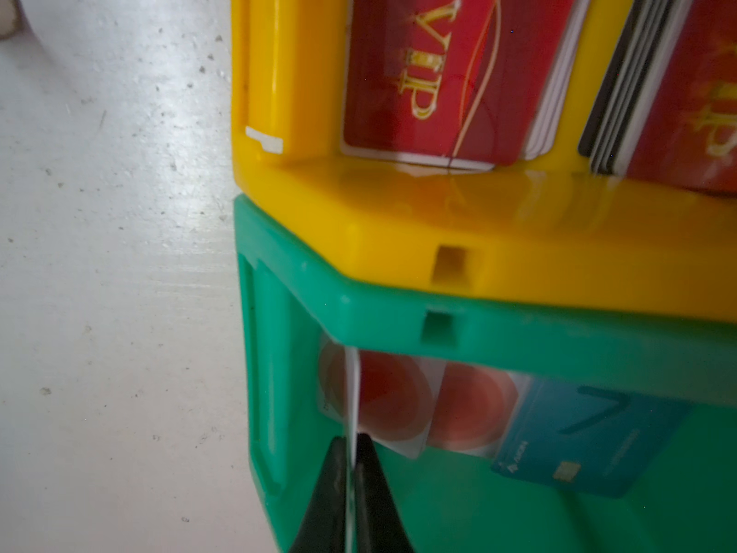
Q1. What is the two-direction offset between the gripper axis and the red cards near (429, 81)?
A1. To line the gripper up with the red cards near (429, 81) in its own frame, it should move 2.5 centimeters right and 9.5 centimeters up.

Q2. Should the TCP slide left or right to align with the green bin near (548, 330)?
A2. For alignment with the green bin near (548, 330), the direction of travel is right.

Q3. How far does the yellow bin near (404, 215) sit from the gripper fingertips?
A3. The gap from the gripper tips to the yellow bin near (404, 215) is around 7.6 centimeters.

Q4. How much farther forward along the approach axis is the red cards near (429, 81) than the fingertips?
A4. Moving straight along its axis, the tool tip reaches the level of the red cards near (429, 81) after 4.8 centimeters.

